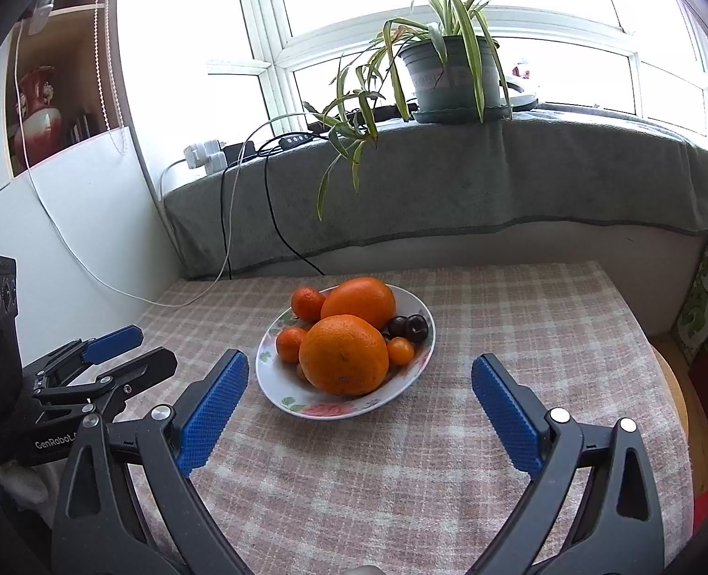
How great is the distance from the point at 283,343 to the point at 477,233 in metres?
0.268

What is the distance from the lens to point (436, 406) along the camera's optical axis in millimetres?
218

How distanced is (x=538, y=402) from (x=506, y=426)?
1.3 cm

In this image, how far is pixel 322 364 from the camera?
20.9 cm

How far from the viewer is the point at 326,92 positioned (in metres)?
0.983

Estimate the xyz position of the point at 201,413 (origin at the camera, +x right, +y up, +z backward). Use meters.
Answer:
(-0.047, -0.039, -0.072)

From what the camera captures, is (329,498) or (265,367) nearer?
(329,498)

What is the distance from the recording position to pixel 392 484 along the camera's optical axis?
16.9cm

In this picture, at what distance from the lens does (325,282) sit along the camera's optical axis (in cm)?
42.5

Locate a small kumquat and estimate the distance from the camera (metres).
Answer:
(400, 351), 0.235 metres

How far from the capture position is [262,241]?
48.2 cm

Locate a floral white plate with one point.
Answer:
(418, 307)

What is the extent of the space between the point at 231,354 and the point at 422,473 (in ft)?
0.528

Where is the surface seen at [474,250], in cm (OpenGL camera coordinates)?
(17.3, 5.2, -38.0)

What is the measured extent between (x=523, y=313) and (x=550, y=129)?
24.2 cm

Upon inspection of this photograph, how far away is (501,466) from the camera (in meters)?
0.154

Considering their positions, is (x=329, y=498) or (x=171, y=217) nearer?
(x=329, y=498)

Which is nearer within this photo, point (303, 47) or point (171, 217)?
point (171, 217)

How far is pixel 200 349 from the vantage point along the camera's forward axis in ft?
1.171
